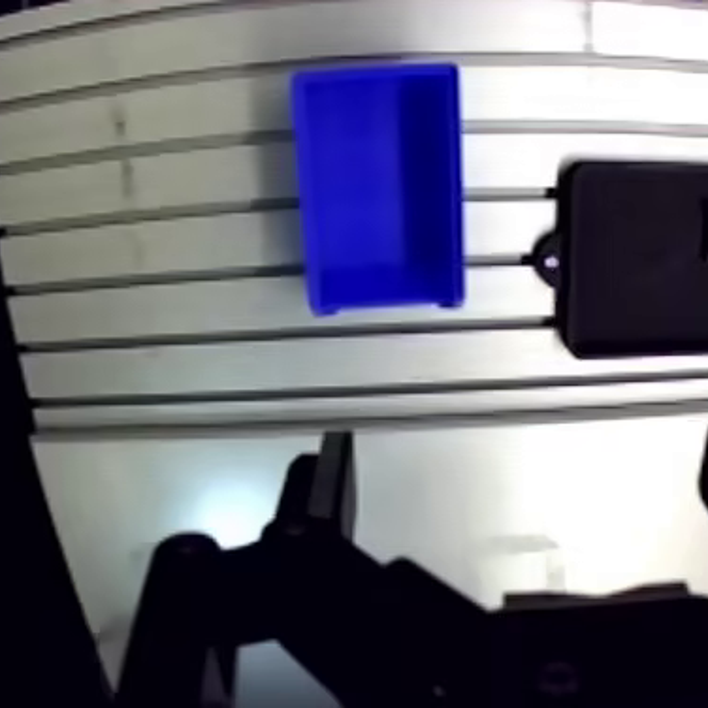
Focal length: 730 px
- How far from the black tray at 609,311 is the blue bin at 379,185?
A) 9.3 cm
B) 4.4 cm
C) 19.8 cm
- C)
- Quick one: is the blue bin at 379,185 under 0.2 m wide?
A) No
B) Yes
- B)
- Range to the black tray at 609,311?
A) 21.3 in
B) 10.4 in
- A)
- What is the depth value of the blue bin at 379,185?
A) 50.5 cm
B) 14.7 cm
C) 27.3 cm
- A)
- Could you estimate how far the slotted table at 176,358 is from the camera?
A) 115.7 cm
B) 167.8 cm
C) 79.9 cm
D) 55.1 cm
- D)
